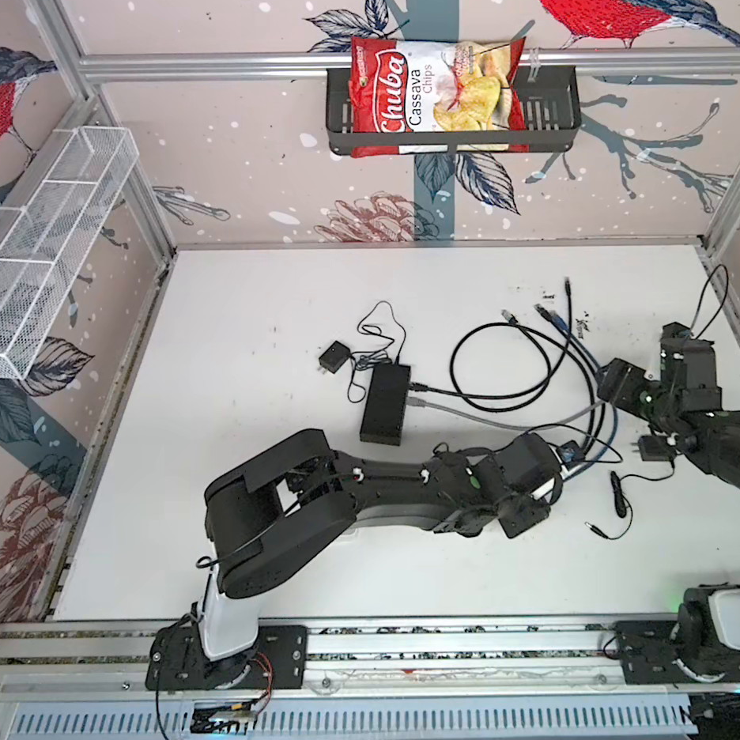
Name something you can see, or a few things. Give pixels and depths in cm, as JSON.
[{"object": "thin black power cord", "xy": [391, 344], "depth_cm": 106.8}, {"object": "black power adapter", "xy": [334, 356], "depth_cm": 104.0}, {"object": "red cassava chips bag", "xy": [397, 85], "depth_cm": 90.6}, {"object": "short black cable with plug", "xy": [622, 505], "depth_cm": 86.4}]
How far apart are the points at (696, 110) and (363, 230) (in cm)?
69.9
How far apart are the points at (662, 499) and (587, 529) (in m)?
0.138
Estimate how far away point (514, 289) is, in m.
1.169
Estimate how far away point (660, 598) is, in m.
0.796
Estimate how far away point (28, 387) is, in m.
0.853
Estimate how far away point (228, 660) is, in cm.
63.3
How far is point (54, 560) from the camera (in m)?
0.876
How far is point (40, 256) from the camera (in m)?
0.803
